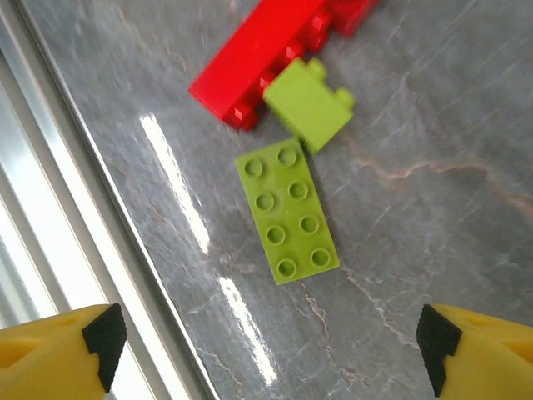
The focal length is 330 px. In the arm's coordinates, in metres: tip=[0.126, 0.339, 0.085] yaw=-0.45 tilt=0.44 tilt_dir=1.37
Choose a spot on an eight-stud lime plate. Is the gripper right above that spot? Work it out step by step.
Eight-stud lime plate: pixel (287, 212)
Spot straight below the gripper: (285, 270)
Offset right in the picture ≈ 0.001 m
Offset up in the picture ≈ 0.026 m
Picture right, in the arm's axes = (cos(yaw), sin(yaw)) = (cos(-0.45), sin(-0.45)) = (0.900, -0.435)
Picture up, in the arm's axes = (-sin(yaw), cos(yaw)) = (0.435, 0.900)
Move = offset right · picture right + offset up · picture up = 0.001 · (0.900, -0.435) + 0.026 · (0.435, 0.900) = (0.012, 0.023) m
Target = tip + move = (0.126, 0.339) + (0.012, 0.023) = (0.138, 0.362) m
Length of the move = √(0.012² + 0.023²) = 0.026 m
Lined up (within 0.02 m)? 0.026 ≥ 0.02, so no
